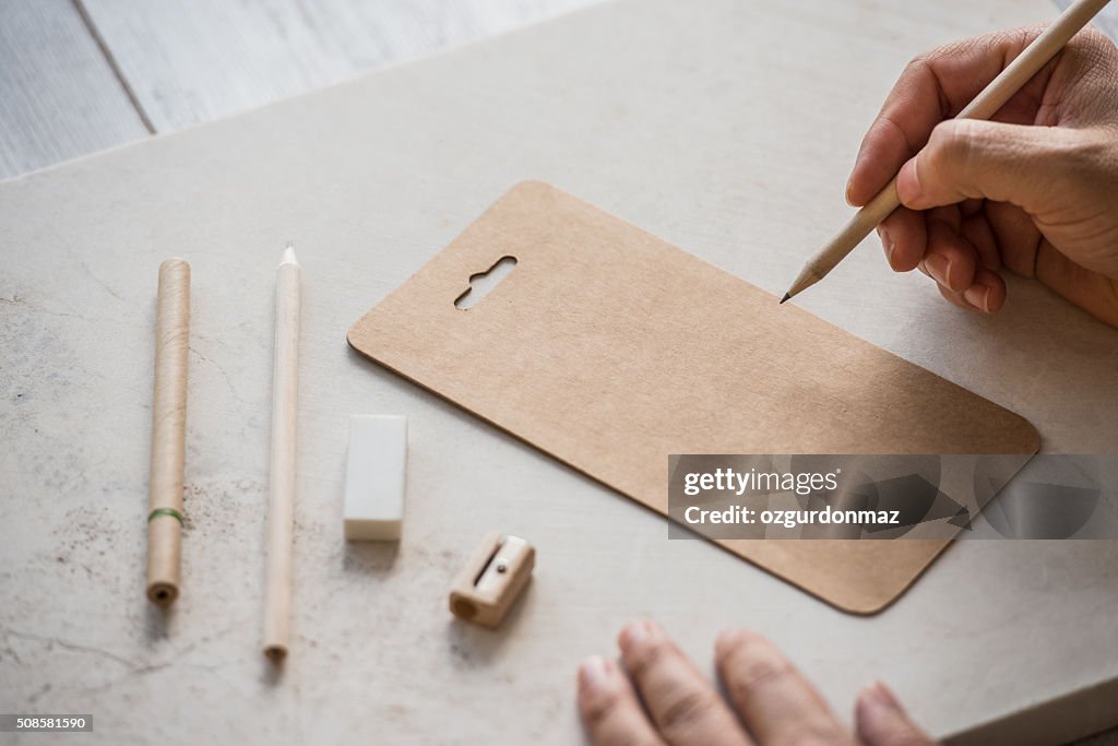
| the wooden pencil sharpener grip opening | 16 mm |
| the white pencil at [284, 459] est. width | 6 mm |
| estimated width of the white eraser | 16 mm |
| the wooden pencil sharpener major axis length | 27 mm |
